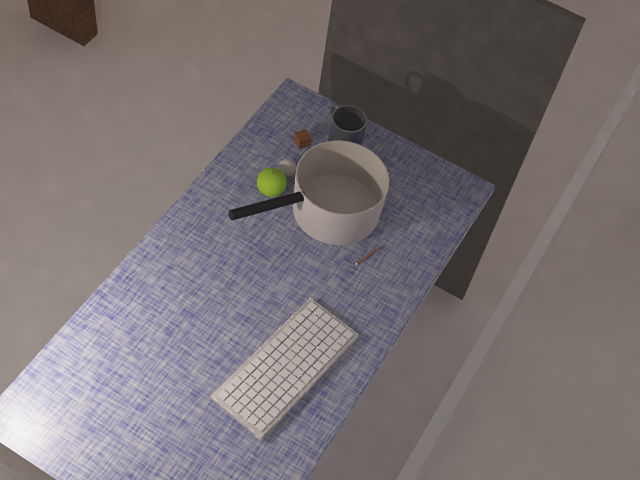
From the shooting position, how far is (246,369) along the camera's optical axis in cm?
189.7

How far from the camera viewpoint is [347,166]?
7.163 ft

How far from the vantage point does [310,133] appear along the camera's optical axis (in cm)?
227.5

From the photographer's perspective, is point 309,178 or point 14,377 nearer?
point 309,178

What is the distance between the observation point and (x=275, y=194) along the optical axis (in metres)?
2.130

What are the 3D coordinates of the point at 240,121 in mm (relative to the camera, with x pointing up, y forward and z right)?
(405, 3331, -272)

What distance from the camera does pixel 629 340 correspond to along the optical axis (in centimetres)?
299.7

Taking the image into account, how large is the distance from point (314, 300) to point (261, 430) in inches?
12.14

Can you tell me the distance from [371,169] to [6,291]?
129.8cm

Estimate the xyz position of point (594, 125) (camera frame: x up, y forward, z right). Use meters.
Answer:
(0.410, 3.494, 0.983)

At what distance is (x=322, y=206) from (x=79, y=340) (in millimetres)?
600

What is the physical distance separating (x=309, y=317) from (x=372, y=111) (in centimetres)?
83.5

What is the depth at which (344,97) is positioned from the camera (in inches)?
104.11

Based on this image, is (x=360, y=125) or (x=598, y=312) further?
(x=598, y=312)

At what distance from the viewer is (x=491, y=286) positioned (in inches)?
120.32

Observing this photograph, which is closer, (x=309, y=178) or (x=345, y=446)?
(x=309, y=178)

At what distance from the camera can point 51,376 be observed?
6.116 ft
